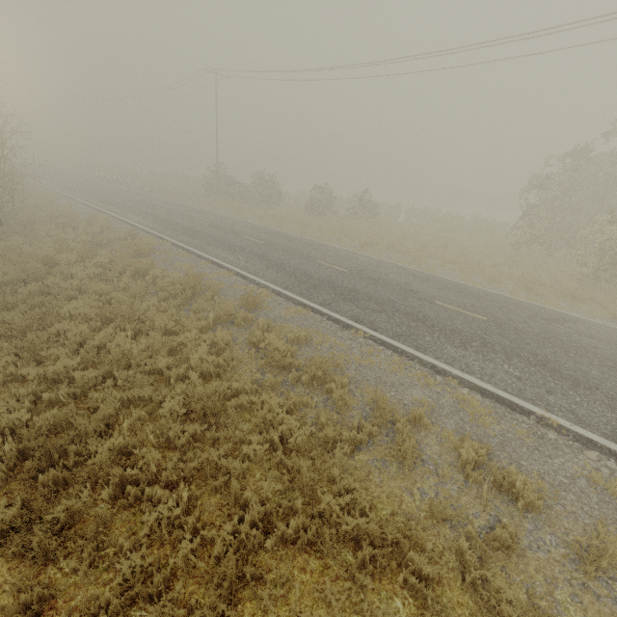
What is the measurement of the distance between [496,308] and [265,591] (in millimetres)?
11143

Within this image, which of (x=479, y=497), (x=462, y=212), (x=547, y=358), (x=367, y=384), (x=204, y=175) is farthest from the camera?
(x=462, y=212)

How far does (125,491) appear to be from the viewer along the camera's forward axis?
4.54 m

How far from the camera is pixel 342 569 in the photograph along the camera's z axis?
13.3 ft

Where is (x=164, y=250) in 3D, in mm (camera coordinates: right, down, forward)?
(-7293, -2951, 15609)

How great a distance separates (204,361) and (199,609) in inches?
176

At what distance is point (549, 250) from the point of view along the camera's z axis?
64.4 feet

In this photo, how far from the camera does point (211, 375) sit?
23.7 feet

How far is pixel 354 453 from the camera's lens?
5.53 metres

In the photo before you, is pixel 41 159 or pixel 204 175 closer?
pixel 204 175

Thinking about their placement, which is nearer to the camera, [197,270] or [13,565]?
[13,565]

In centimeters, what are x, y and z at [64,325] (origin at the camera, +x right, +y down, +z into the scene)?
(-627, 43, 791)

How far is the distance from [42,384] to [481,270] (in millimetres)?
18151

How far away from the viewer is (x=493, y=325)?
32.4ft

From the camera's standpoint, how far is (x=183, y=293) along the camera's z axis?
10.0 m

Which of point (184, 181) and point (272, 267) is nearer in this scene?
point (272, 267)

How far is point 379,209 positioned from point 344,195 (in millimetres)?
26977

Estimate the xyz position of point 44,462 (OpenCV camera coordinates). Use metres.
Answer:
(-4.07, 2.38, 4.77)

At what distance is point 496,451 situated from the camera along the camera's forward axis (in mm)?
5707

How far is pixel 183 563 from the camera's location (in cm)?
375

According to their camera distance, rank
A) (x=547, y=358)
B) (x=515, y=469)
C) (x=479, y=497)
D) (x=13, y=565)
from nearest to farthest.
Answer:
(x=13, y=565) < (x=479, y=497) < (x=515, y=469) < (x=547, y=358)

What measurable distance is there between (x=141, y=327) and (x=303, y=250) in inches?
383
